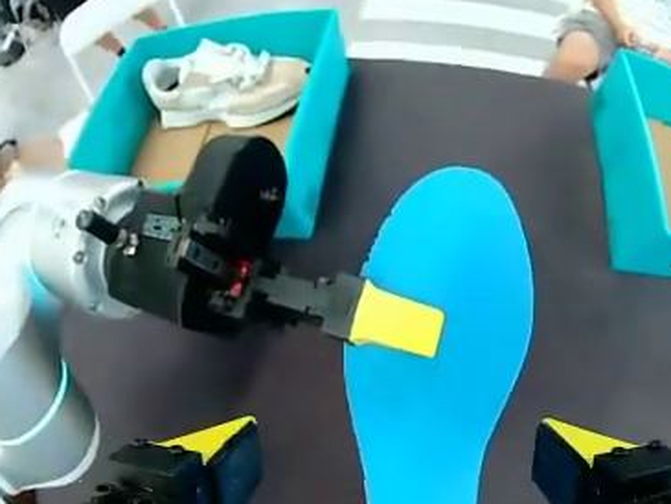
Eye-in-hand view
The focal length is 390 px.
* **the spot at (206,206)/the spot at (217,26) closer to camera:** spot at (206,206)
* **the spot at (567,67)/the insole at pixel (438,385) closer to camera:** insole at pixel (438,385)
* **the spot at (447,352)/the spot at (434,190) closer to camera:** spot at (447,352)
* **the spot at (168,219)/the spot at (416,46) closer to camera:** spot at (168,219)
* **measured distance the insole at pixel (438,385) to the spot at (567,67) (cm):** 123.9
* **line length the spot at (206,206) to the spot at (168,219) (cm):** 2.2
